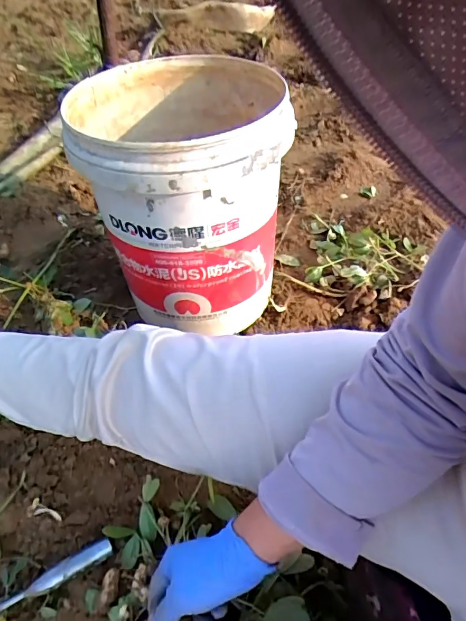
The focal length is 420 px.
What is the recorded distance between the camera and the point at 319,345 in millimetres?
443

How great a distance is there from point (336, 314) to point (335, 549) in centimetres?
51.0

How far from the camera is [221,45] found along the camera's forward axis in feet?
5.11

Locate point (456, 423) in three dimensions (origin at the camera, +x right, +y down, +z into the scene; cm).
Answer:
(15.5, 7.8, 29.2)

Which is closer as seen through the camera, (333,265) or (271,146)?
(271,146)

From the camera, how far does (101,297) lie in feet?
2.60

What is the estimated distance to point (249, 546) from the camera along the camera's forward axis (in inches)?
13.49

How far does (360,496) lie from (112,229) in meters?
0.47

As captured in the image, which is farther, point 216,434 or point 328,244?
point 328,244

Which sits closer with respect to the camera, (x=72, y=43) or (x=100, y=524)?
(x=100, y=524)

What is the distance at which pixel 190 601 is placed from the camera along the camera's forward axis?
1.159 ft

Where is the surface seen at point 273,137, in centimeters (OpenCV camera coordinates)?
(5.0, -21.4, 52.1)

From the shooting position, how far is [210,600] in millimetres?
353

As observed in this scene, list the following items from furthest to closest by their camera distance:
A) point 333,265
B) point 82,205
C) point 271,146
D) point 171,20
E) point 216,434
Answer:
1. point 171,20
2. point 82,205
3. point 333,265
4. point 271,146
5. point 216,434

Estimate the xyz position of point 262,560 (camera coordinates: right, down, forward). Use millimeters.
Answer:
(24, 203, 342)

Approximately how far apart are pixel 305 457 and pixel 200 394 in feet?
0.39

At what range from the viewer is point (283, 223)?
0.95 metres

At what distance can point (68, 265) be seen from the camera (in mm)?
829

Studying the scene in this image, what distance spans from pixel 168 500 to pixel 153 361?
9.19 inches

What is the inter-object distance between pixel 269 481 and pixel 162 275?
357mm

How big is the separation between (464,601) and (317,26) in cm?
38.1

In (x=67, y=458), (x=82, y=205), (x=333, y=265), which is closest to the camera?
(x=67, y=458)

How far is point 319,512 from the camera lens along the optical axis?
0.33 metres
